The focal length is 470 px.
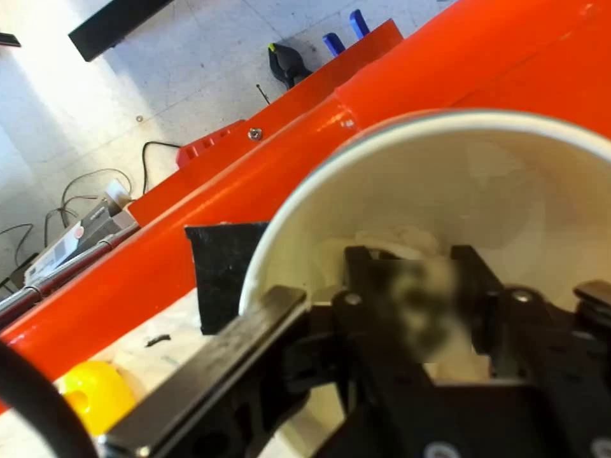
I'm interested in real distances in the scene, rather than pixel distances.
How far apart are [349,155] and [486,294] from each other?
0.177ft

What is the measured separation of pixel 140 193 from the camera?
1.304 meters

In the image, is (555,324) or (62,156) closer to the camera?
(555,324)

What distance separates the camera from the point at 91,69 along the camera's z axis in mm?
1214

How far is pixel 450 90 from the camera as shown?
164 millimetres

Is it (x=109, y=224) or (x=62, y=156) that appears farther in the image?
(x=62, y=156)

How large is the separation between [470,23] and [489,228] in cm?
7.3

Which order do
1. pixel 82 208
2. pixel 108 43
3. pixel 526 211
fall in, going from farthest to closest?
pixel 82 208, pixel 108 43, pixel 526 211

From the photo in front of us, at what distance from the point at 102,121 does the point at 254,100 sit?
414 millimetres

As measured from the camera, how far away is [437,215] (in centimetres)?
15.9

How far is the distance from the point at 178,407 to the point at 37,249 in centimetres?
152.7

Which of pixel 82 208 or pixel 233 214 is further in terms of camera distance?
pixel 82 208

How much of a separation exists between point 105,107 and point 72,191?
264 mm

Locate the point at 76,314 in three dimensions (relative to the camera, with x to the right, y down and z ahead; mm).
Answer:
(-104, 39, 220)

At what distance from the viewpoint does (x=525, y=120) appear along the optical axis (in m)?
0.105

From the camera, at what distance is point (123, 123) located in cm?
125.0

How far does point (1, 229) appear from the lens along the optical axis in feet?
4.633

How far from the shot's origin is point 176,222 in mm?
203

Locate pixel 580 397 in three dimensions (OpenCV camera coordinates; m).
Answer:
(0.049, 0.030, 0.081)

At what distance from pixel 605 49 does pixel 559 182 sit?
0.184 feet

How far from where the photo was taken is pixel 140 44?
117.6 cm

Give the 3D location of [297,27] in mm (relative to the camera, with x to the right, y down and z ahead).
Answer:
(-18, -478, 1110)

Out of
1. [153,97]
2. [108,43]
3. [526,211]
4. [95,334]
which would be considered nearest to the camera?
[526,211]
